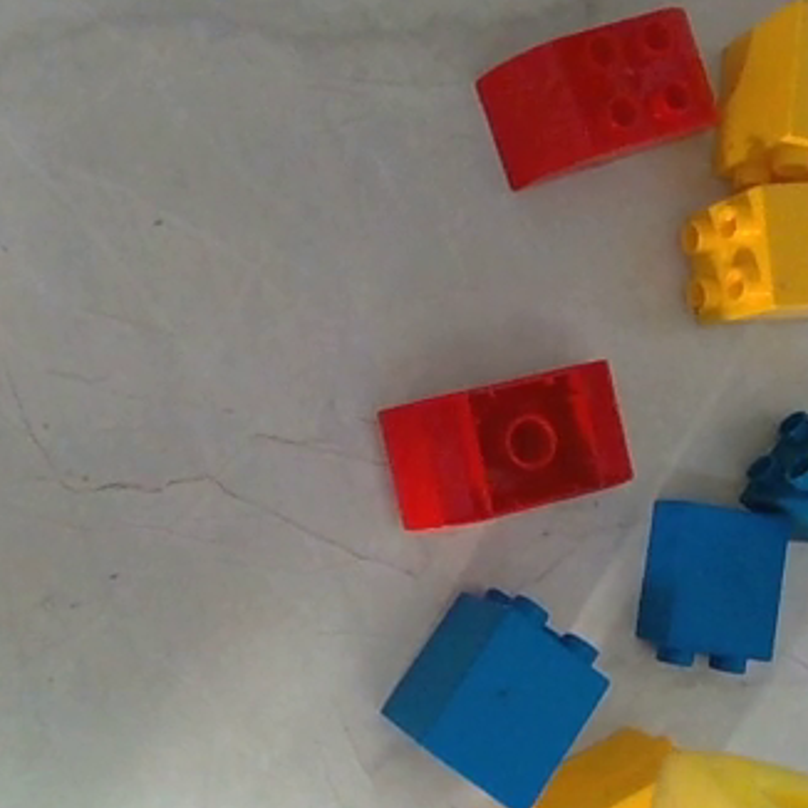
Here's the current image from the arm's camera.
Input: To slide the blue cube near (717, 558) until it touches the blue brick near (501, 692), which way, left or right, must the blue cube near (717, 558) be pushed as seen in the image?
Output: left
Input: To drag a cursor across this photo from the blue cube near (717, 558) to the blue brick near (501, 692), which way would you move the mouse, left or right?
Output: left
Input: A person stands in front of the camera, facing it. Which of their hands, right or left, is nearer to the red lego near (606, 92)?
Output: left
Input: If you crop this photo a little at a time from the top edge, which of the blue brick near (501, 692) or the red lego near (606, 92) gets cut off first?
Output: the red lego
